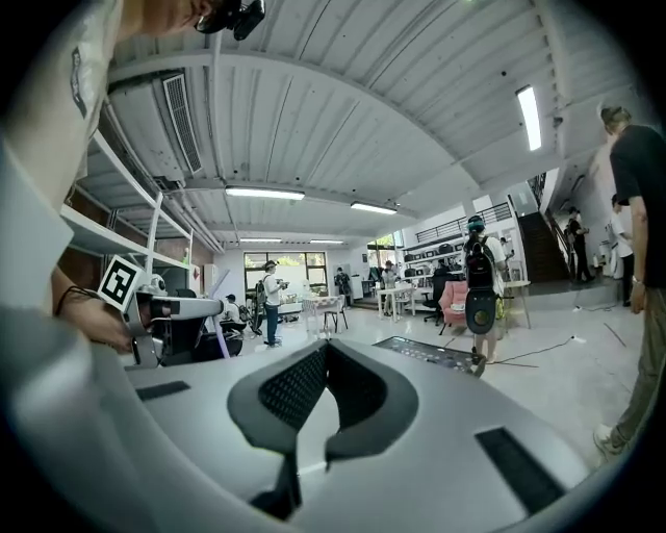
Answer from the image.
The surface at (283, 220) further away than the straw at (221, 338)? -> yes
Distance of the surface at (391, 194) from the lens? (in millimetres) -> I'd estimate 3138 millimetres.
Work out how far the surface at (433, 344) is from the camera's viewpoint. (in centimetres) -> I'd estimate 199 centimetres.
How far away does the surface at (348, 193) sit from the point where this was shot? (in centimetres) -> The surface at (348, 193) sits about 303 centimetres away.
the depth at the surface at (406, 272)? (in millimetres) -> Roughly 4176 millimetres from the viewpoint.
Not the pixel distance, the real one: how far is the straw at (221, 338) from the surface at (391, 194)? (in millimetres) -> The distance is about 3655 millimetres.
